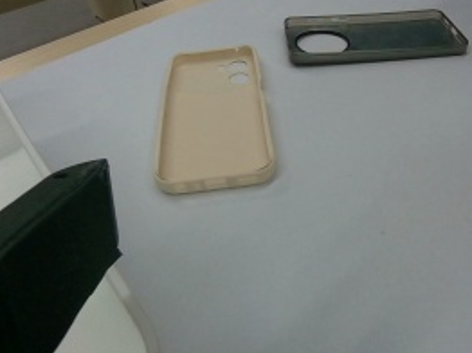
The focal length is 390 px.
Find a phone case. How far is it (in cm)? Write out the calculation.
Position in the image: (215, 152)
Edges: (161, 125), (265, 113)
Apparent size = sqrt((265 - 161)^2 + (125 - 113)^2) = 105 px
Physical size ≈ 8.1 cm
Distance from the camera = focal length * physical size / apparent size = 390 * 8.1 / 105 = 30.1 cm
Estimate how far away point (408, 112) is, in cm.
30.4
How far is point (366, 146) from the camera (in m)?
0.278
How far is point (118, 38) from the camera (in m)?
0.426
